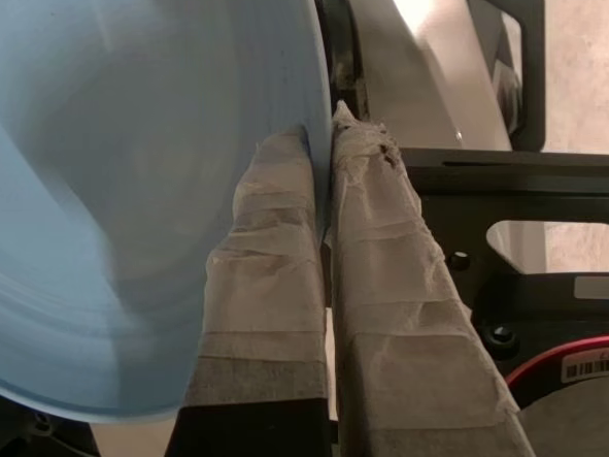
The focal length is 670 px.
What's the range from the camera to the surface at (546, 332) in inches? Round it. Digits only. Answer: 7
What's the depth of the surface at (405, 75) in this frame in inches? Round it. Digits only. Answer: 20
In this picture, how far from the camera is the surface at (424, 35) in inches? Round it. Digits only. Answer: 20
